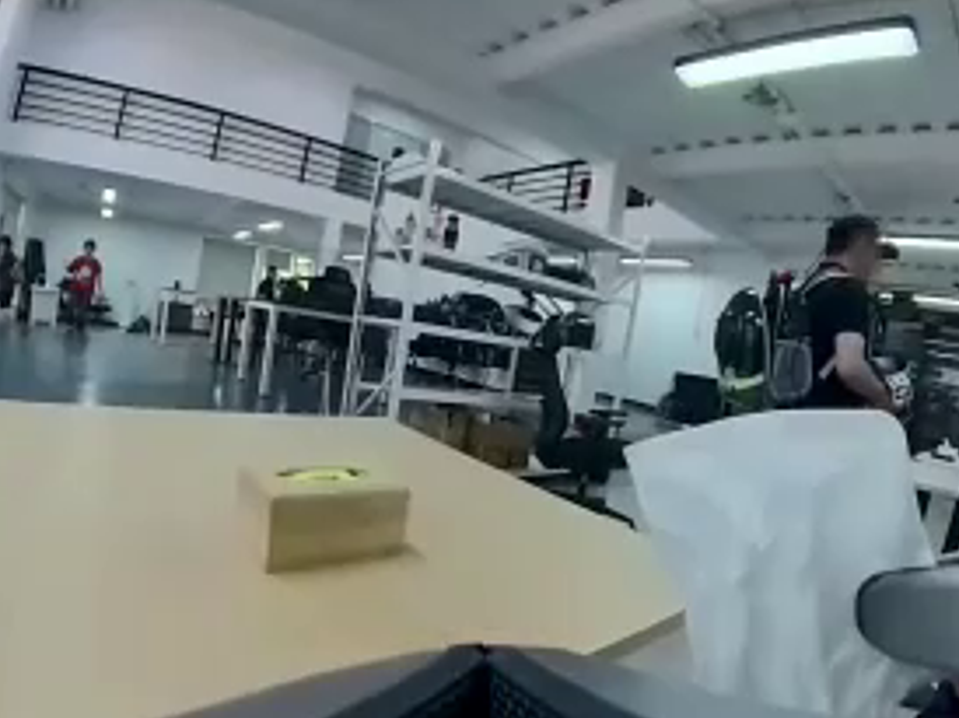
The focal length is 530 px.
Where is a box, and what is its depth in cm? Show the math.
Position in the image: (334, 520)
Edge pixels: (266, 523), (411, 499)
Apparent size = sqrt((411 - 266)^2 + (523 - 499)^2) = 147 px
Physical size: about 15.2 cm
Distance = focal length * physical size / apparent size = 530 * 15.2 / 147 = 54.8 cm
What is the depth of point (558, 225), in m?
3.346
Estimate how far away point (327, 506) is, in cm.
50.6
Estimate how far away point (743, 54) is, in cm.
203.6
